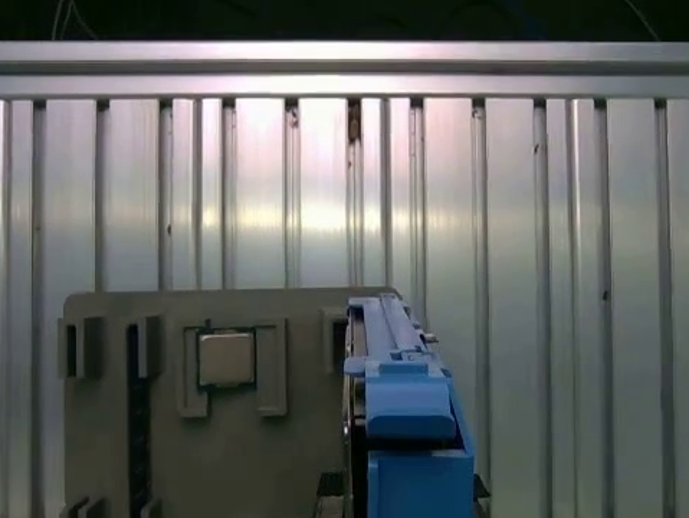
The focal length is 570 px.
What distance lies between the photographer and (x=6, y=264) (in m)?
0.364

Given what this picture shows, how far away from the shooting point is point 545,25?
48.40 inches

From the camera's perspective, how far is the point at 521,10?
4.035 ft

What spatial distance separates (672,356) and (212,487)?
0.304 meters

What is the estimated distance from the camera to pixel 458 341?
1.180ft

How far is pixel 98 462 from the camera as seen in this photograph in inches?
13.51

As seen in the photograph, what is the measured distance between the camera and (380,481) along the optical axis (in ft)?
0.353

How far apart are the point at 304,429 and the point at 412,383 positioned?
24.8 centimetres

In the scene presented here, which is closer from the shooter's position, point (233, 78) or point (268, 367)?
point (268, 367)

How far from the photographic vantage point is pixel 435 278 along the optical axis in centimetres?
36.3

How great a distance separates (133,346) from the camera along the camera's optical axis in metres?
0.333

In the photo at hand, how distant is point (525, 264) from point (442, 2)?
1.028 meters

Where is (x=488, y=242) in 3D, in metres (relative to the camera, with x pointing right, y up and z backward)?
(0.092, 0.010, -0.364)

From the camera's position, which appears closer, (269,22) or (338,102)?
(338,102)

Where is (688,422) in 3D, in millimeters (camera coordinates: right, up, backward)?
(222, -106, -357)

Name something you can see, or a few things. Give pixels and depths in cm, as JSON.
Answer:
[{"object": "small square processor chip", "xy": [229, 356], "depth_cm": 34.2}]

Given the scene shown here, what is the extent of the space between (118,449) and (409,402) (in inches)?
11.19

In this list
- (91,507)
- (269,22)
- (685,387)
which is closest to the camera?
(91,507)
